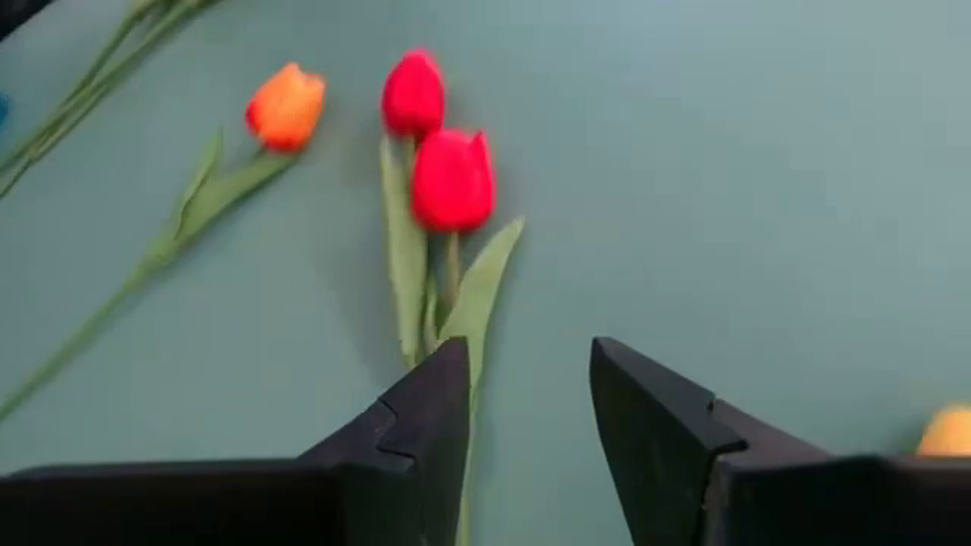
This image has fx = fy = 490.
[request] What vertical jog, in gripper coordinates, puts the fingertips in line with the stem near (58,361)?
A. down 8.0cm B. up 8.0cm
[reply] A.
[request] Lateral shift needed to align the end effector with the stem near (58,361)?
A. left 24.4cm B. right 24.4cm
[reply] A.
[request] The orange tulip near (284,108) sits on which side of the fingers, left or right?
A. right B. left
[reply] B.
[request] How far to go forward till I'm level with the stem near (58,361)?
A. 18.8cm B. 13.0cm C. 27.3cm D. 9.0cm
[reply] B.
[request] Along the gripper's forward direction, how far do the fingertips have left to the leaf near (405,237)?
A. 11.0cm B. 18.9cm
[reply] A.
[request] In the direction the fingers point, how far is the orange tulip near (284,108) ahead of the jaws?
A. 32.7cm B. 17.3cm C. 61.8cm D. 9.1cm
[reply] B.
